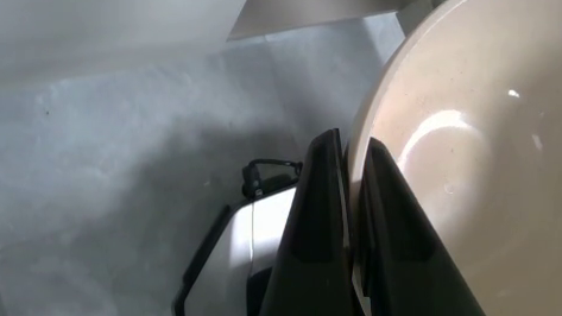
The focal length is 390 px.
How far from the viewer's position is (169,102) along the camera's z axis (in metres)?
0.74

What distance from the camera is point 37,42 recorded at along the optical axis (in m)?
0.40

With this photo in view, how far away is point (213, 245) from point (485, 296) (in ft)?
1.37

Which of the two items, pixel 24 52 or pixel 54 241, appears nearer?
pixel 24 52

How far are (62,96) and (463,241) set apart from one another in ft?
2.30

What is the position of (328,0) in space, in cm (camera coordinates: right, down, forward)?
(8.6, -28.2, 68.9)

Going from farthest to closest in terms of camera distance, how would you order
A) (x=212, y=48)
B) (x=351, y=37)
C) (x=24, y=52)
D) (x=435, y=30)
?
(x=351, y=37), (x=212, y=48), (x=24, y=52), (x=435, y=30)

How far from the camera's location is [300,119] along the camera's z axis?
0.81m

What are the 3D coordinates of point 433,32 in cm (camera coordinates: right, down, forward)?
(4.6, -3.8, 11.3)

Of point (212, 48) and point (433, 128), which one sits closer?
point (433, 128)

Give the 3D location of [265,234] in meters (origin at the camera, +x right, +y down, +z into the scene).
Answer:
(-0.020, 0.102, 0.517)

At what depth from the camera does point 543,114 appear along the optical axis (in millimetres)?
150

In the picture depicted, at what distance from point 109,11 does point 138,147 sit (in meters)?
0.37

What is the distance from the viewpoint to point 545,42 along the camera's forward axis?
132 mm

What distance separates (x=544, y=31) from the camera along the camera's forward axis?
0.13 meters

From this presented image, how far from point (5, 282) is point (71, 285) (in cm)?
9.4

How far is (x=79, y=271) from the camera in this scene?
2.292ft

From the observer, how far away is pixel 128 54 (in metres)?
0.53

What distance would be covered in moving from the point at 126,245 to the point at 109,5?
1.560 feet

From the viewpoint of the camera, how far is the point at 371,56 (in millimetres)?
843

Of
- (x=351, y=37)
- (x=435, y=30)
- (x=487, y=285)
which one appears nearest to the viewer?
(x=435, y=30)

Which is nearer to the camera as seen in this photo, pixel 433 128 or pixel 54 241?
pixel 433 128

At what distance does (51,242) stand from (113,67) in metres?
0.33
